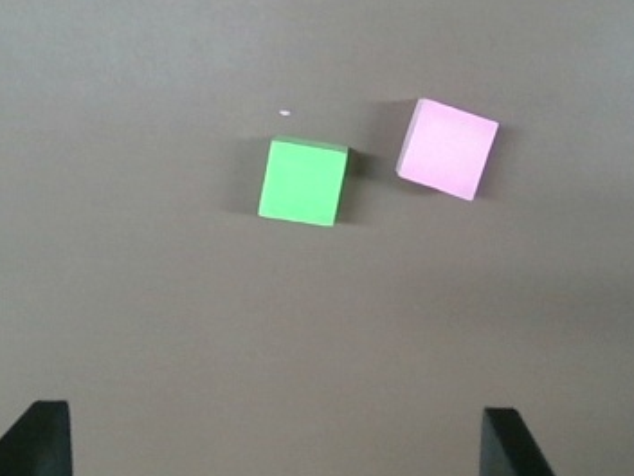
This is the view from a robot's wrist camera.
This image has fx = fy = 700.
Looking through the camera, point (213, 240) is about 618 mm away.
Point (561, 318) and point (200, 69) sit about 379 mm from each other.
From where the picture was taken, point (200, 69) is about 589 mm away.
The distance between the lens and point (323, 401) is 641 mm.
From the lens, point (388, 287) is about 617 mm away.
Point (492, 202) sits 597 mm from the camera.
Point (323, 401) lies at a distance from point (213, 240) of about 175 mm.
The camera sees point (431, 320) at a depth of 620 mm.
